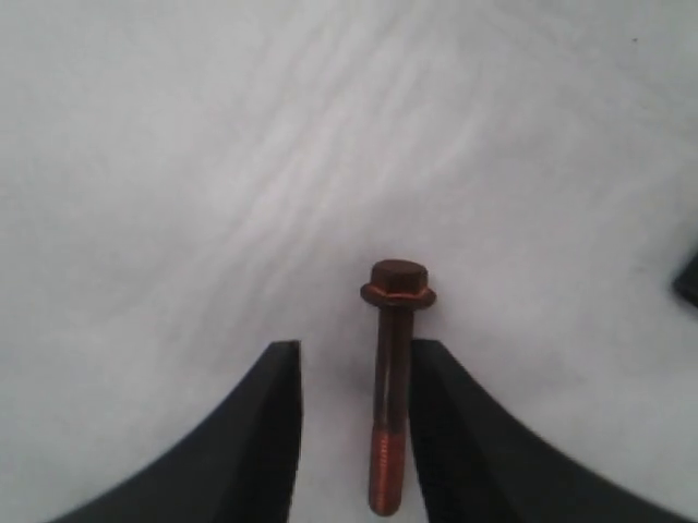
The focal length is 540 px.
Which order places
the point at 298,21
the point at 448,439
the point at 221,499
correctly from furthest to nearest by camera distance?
1. the point at 298,21
2. the point at 448,439
3. the point at 221,499

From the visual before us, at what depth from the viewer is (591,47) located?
0.15m

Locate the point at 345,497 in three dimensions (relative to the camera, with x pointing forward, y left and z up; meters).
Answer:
(0.162, 0.001, -0.078)

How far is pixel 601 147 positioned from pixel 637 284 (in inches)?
1.61

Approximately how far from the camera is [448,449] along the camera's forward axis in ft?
0.28

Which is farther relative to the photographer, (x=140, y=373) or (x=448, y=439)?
(x=140, y=373)

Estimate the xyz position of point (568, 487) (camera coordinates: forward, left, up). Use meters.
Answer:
(0.065, -0.026, -0.030)

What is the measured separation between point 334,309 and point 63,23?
0.11 metres

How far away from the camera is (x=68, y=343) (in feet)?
0.52

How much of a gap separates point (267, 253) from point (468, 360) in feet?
0.22

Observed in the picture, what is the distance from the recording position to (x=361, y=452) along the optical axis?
6.34 inches

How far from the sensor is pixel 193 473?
0.07m

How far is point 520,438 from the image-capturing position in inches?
3.08

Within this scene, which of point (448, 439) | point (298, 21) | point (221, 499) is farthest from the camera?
point (298, 21)

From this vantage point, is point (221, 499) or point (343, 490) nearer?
point (221, 499)

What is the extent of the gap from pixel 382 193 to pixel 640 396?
96 millimetres

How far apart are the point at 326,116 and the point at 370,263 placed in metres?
0.04

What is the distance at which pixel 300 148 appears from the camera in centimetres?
15.2

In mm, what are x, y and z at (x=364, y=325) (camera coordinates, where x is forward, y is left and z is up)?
(157, -4, -25)

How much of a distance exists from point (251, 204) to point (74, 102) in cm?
5.6

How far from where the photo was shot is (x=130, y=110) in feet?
0.49

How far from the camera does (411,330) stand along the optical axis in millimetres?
146

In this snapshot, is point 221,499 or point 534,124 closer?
point 221,499
